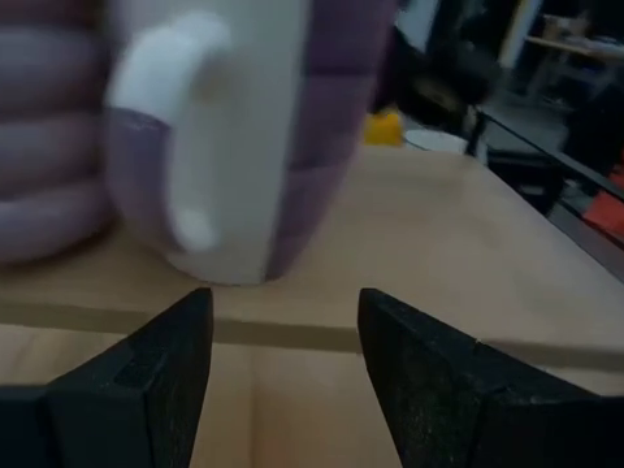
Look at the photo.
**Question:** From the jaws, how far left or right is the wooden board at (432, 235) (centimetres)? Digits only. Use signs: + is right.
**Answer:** 7.7

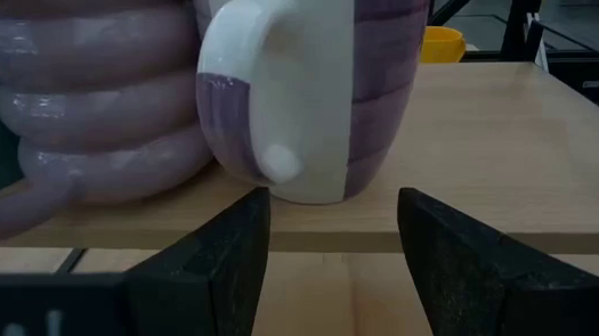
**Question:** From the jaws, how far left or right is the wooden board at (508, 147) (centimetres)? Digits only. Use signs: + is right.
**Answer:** 9.5

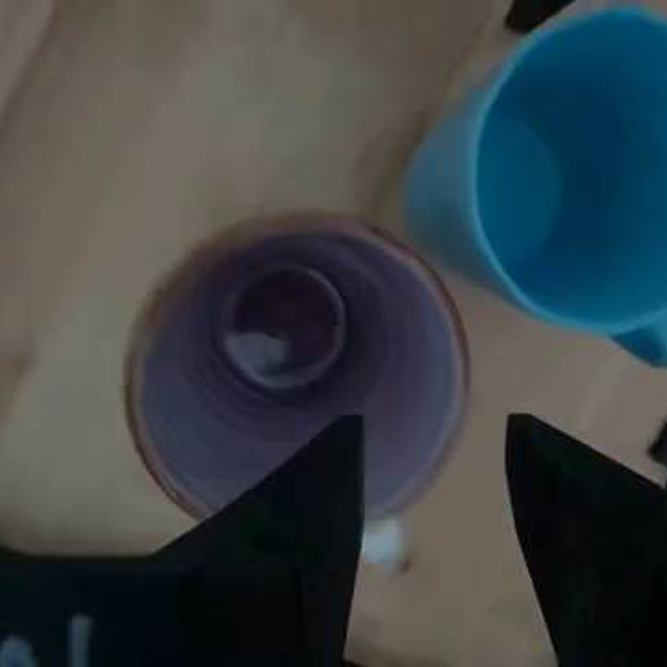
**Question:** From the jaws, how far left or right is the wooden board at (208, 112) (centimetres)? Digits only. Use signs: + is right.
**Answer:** -7.9

